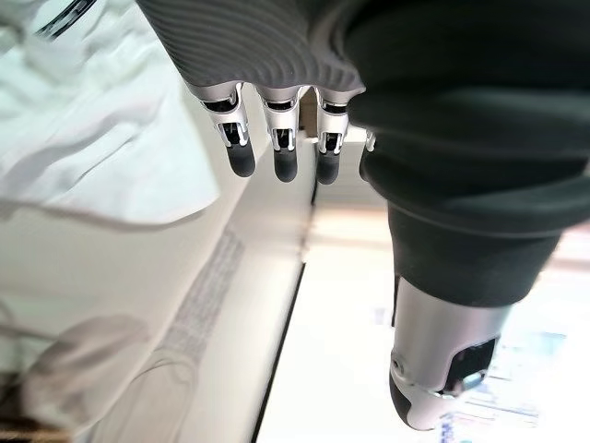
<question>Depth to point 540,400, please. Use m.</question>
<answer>1.738 m.</answer>
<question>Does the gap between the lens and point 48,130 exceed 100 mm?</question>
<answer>Yes.</answer>
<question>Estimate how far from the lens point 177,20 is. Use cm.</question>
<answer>6.8 cm.</answer>
